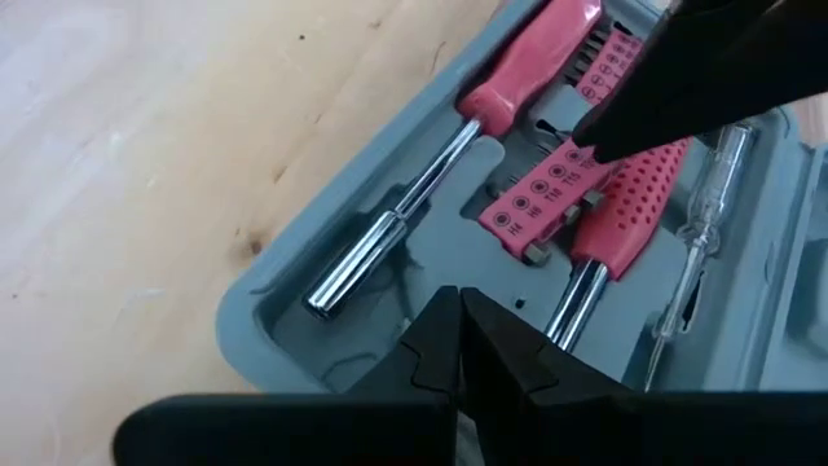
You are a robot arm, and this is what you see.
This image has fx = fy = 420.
**Question:** How would the fingertips need to move, in millimeters along the camera axes x right, y down, z forward, to reach the pink-handled driver? Give x, y, z.
**Answer:** (-7, -35, 12)

